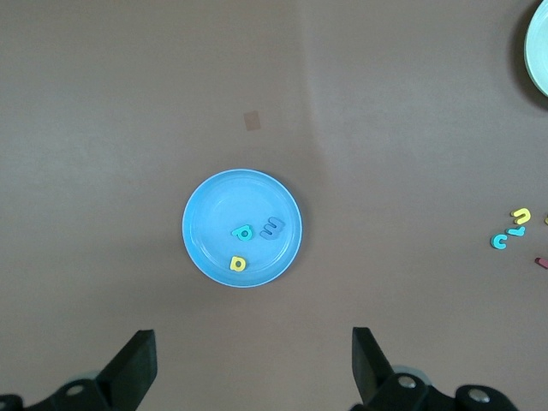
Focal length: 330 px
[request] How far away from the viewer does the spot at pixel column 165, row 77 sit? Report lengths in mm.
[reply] 544 millimetres
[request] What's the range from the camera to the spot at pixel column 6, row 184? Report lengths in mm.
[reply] 575 millimetres
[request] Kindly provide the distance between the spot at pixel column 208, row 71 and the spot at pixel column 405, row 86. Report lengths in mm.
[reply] 320 millimetres
